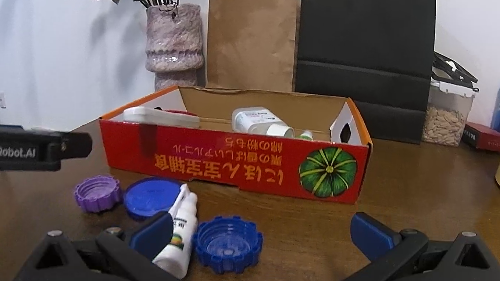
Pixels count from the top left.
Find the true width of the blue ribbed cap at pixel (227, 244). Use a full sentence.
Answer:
To fit around the blue ribbed cap at pixel (227, 244), the fingers should spread 5.1 cm.
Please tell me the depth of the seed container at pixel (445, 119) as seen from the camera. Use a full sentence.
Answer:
The depth of the seed container at pixel (445, 119) is 43.9 cm.
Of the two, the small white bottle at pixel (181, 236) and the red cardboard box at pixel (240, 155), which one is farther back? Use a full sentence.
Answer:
Of the small white bottle at pixel (181, 236) and the red cardboard box at pixel (240, 155), the more remote from the camera is the red cardboard box.
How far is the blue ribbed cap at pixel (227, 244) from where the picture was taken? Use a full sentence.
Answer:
The z-distance from the camera to the blue ribbed cap at pixel (227, 244) is 20.2 cm.
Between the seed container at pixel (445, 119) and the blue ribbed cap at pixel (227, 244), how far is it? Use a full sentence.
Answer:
Between the blue ribbed cap at pixel (227, 244) and the seed container at pixel (445, 119), the distance is 46.5 cm.
